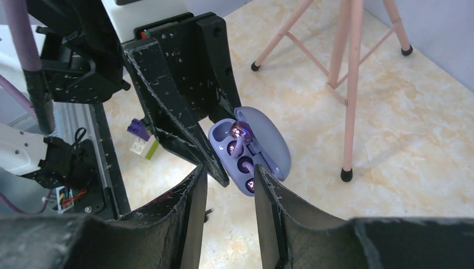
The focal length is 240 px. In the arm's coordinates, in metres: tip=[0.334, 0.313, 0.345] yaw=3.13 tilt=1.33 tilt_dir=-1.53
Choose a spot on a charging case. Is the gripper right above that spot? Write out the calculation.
Charging case: at (267, 151)
Spot straight below the gripper: (240, 182)
Error right in the image ≈ 0.022 m
Error up in the image ≈ 0.015 m
Image right, in the arm's axes = (cos(yaw), sin(yaw)) = (cos(3.13), sin(3.13)) = (-1.000, 0.012)
Image up, in the arm's axes = (-sin(yaw), cos(yaw)) = (-0.012, -1.000)
Move = error right × image right + error up × image up = 0.022 × (-1.000, 0.012) + 0.015 × (-0.012, -1.000) = (-0.022, -0.015) m
New position = tip + move = (0.334, 0.313) + (-0.022, -0.015) = (0.312, 0.298) m
Distance to move = √((-0.022)² + (-0.015)²) = 0.027 m
Lined up (within 0.02 m)? 0.027 ≥ 0.02, so no
